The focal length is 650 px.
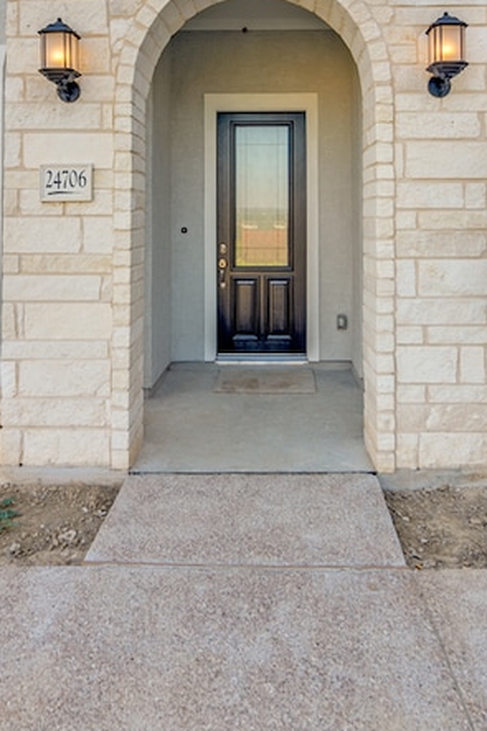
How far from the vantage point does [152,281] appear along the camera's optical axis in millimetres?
5937

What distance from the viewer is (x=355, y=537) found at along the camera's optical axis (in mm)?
3777

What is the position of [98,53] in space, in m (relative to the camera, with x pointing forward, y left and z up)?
(3.79, 0.93, 1.99)

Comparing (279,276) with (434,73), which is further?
(279,276)

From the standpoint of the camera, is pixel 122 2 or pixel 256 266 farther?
pixel 256 266

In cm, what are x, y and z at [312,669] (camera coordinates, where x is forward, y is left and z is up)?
(292, -28, -112)

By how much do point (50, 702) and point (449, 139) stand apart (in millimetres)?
3444

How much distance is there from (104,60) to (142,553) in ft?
9.40

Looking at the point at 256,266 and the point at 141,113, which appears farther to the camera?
the point at 256,266

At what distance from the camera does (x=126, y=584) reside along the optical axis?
3449mm

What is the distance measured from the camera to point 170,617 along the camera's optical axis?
3.23m

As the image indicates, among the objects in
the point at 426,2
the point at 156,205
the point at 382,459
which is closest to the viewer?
the point at 426,2

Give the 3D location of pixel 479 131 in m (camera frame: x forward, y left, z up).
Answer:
(3.80, -1.50, 1.48)

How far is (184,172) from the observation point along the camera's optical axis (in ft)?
21.5

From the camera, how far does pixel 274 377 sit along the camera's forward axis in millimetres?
6387

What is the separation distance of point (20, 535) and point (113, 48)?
2931 millimetres

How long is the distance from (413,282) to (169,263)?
3.27m

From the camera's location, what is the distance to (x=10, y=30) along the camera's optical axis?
3770 millimetres

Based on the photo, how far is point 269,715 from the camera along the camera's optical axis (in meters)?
2.71

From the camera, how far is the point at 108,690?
2.84 m

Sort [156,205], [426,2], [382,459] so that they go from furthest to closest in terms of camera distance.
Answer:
[156,205] → [382,459] → [426,2]

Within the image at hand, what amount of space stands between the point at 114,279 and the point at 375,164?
1.83 metres

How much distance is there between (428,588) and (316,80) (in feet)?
15.9
